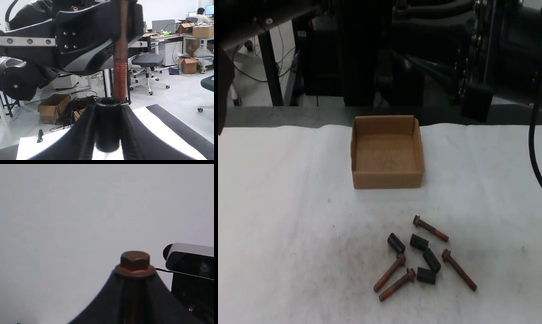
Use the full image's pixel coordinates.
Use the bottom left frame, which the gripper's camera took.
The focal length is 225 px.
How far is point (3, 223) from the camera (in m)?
0.672
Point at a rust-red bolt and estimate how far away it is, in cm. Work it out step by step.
Location: (134, 260)
Endpoints: (120, 260), (149, 260)
Apparent size = 149 - 120 = 29 px
True size: about 1.4 cm
Distance from the camera = focal length * true size / apparent size = 225 * 1.4 / 29 = 10.9 cm
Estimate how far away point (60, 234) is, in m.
0.654
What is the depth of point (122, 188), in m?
0.590
